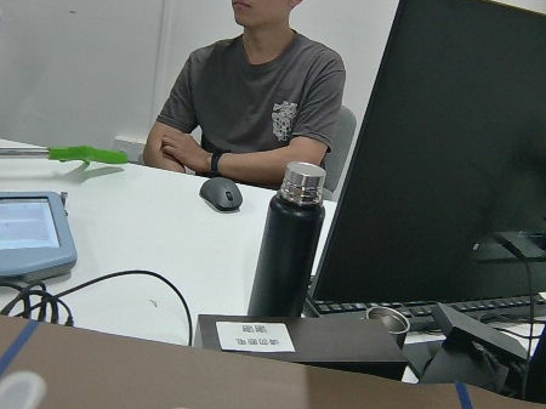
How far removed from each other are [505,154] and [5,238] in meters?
0.640

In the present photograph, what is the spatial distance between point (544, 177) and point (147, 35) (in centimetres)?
195.0

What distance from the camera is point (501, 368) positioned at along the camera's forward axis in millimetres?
683

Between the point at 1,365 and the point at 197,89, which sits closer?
the point at 1,365

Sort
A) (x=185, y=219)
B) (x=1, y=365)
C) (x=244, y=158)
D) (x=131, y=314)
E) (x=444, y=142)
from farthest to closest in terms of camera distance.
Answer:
1. (x=244, y=158)
2. (x=185, y=219)
3. (x=131, y=314)
4. (x=444, y=142)
5. (x=1, y=365)

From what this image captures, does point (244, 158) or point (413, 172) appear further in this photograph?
point (244, 158)

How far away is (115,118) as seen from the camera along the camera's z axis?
2.390 m

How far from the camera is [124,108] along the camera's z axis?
7.781 feet

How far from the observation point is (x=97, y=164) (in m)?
1.142

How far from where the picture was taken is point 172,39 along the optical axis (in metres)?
2.258

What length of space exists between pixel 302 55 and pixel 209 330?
96.0cm

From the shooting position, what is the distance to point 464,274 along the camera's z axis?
24.58 inches

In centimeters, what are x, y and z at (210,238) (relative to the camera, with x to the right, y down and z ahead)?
(-10.5, 5.7, 94.6)

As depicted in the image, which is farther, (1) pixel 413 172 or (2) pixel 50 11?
(2) pixel 50 11

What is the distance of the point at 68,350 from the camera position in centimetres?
48.9

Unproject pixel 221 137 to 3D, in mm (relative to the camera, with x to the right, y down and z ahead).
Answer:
(-135, -175, 1474)

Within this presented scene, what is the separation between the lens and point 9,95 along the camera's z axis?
2.371m

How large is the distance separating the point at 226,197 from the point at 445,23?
0.660m

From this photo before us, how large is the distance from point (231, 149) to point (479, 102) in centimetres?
101.0

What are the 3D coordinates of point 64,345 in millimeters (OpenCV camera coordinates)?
(-179, 122, 493)

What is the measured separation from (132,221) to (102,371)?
49.6 cm

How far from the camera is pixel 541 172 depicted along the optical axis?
58.2 centimetres

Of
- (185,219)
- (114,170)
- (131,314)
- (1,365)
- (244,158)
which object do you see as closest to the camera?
(1,365)
